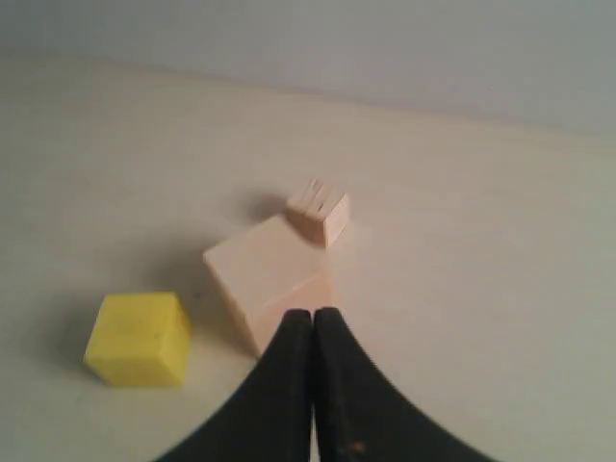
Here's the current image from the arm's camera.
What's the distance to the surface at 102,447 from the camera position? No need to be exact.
38 cm

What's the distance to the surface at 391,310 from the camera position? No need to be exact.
44 cm

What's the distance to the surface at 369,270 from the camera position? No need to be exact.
47 cm

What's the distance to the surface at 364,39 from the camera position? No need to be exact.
62 cm

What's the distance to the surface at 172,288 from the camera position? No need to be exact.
48 cm

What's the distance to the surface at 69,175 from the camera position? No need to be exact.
63 cm

